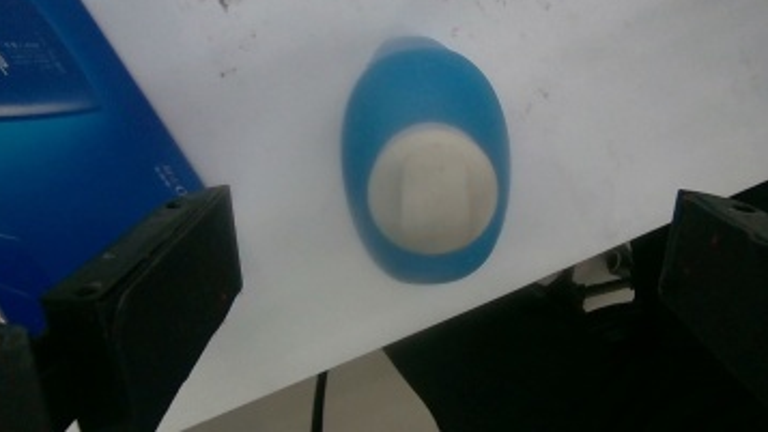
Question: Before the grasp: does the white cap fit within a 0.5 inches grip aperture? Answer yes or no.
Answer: no

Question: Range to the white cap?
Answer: around 4.3 inches

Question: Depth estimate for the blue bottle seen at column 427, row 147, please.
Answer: around 4.4 inches

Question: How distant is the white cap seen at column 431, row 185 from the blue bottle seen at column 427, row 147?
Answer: around 0.4 inches

